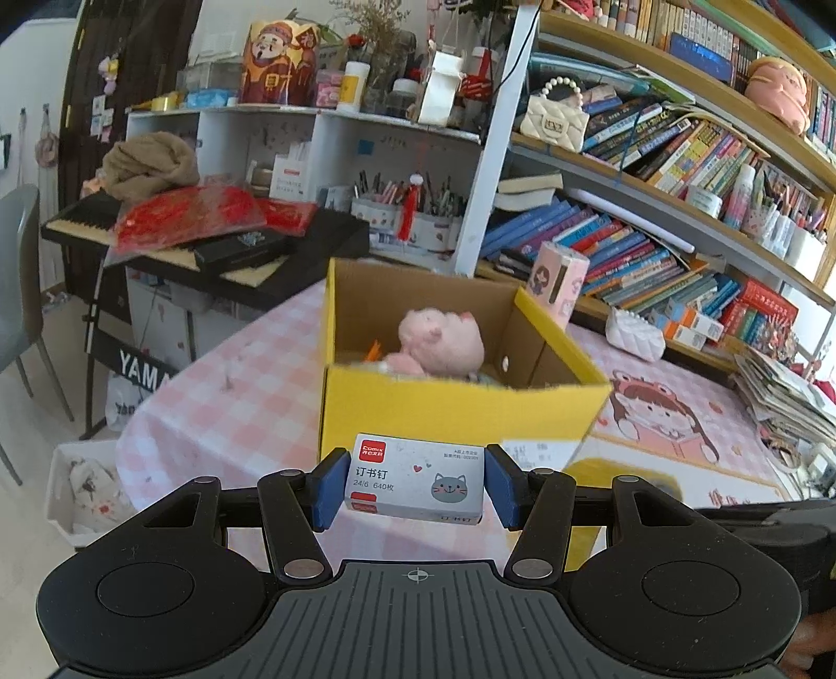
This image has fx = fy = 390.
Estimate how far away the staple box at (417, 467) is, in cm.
13.8
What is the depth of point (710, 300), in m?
0.716
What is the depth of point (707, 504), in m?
0.359
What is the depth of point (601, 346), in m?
0.688
